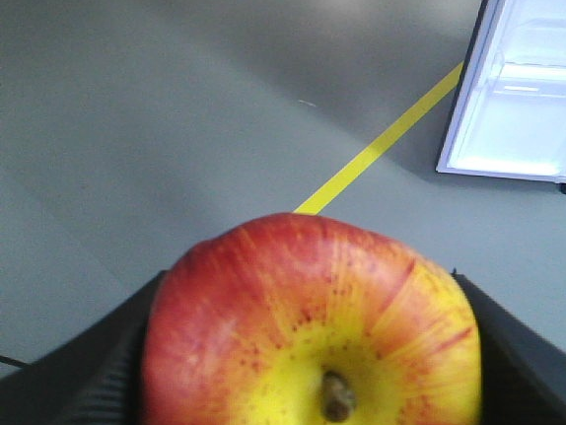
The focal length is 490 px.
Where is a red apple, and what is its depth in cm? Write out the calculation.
Position in the image: (299, 324)
Edge pixels: (148, 325), (475, 325)
Size in the image = 475 − 148 = 327 px
Real size ≈ 6.1 cm
Depth = focal length × real size ÷ size in the image = 490 × 6.1 ÷ 327 = 9.1 cm
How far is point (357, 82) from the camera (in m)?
1.764
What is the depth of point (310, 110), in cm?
166.5
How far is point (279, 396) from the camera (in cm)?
8.9
